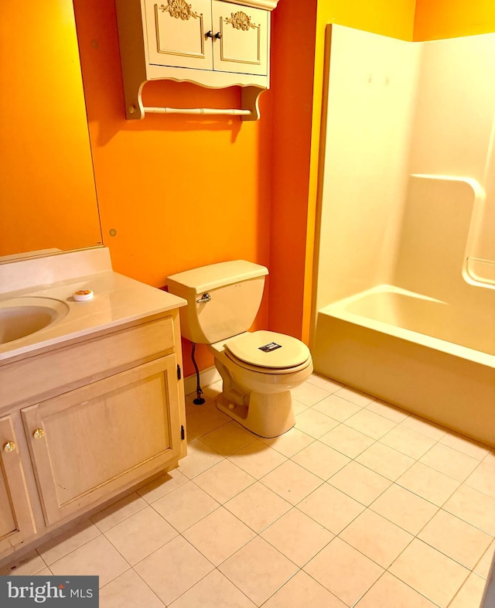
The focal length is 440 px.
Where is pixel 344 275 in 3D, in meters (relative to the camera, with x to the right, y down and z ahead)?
(0.59, -0.17, 2.70)

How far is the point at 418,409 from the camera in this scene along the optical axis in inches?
91.0

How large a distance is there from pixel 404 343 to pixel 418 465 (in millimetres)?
599

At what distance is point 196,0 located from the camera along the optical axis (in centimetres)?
175

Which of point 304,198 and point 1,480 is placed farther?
point 304,198

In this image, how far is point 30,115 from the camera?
1.65m

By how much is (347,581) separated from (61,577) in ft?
3.13

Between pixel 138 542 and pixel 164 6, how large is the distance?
6.52ft

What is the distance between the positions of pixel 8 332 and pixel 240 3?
1.63 metres

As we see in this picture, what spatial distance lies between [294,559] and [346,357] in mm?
1240

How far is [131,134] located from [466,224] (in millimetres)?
1906

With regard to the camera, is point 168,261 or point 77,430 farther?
point 168,261

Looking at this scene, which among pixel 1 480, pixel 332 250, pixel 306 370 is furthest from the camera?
pixel 332 250

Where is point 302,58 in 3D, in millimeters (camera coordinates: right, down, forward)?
(272, -1225, 2205)

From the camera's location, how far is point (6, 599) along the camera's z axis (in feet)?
4.64

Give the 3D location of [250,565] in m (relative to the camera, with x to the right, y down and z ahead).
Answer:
(0.01, 0.90, 1.52)

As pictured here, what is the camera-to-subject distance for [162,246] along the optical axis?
2160mm

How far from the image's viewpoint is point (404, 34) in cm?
255

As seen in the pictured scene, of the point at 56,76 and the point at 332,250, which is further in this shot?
the point at 332,250

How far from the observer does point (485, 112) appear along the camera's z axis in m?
2.40

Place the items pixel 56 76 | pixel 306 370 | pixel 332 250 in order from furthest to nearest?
1. pixel 332 250
2. pixel 306 370
3. pixel 56 76

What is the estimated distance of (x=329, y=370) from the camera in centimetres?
268

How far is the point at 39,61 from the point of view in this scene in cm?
161
